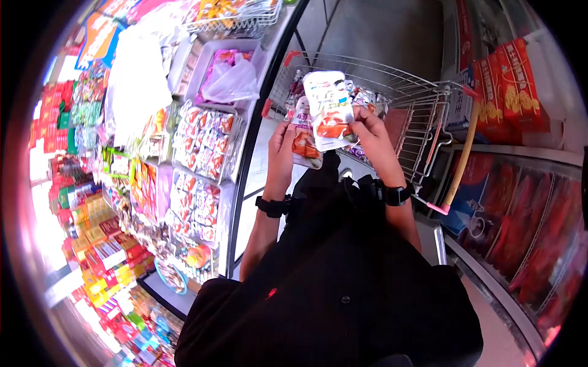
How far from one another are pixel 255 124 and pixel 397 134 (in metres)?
0.60

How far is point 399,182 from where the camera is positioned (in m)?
0.30

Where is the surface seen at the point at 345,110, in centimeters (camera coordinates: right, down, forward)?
(6.1, -14.1, 31.2)

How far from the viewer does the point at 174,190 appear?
0.70 meters

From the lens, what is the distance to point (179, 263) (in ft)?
2.54

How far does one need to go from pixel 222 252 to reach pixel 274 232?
682mm

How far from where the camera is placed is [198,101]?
1.979ft

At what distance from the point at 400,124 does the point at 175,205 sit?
3.560 feet

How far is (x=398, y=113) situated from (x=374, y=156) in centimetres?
62.7

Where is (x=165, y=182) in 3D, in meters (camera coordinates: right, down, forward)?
(-0.694, -0.033, 0.695)

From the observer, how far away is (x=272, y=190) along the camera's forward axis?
1.168 feet

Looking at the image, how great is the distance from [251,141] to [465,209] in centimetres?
117.1

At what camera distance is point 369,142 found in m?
0.29

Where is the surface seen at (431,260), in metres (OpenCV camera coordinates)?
(0.697, 0.413, 0.873)

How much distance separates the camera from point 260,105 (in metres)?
0.70

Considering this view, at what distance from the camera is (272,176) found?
35.6 cm

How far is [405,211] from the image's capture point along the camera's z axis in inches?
12.58

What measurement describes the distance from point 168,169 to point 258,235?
0.69m
